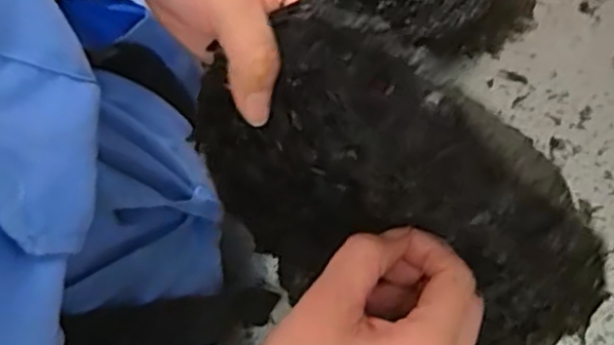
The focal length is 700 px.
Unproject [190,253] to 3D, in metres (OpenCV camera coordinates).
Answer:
(-0.066, 0.046, 0.410)

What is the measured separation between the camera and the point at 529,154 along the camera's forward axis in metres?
0.232

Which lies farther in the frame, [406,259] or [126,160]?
[126,160]

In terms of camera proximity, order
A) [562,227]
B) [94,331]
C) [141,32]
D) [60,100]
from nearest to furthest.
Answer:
1. [562,227]
2. [60,100]
3. [94,331]
4. [141,32]

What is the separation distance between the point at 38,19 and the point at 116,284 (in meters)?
0.134

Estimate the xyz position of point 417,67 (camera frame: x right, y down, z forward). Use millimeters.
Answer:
(37, -35, 235)

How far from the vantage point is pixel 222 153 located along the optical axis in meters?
0.355

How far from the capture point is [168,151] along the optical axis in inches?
16.08

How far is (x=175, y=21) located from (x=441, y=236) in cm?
15.2

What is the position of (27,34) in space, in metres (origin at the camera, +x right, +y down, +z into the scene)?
(-0.102, -0.050, 0.274)

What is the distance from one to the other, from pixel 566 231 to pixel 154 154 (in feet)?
0.763

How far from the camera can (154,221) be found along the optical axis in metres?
0.375

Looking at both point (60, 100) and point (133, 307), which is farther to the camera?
point (133, 307)

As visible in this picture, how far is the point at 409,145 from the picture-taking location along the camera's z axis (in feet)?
0.853

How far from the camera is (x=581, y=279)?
25.5 centimetres

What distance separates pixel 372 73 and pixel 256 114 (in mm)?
61

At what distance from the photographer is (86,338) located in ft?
1.117

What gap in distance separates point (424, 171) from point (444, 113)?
1.18 inches

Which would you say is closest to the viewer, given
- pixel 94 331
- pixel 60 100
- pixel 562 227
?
pixel 562 227

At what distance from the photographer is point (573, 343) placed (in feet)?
1.872

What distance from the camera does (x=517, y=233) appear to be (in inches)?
10.23

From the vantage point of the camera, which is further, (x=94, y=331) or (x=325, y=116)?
(x=94, y=331)

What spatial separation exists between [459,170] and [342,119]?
0.052 meters
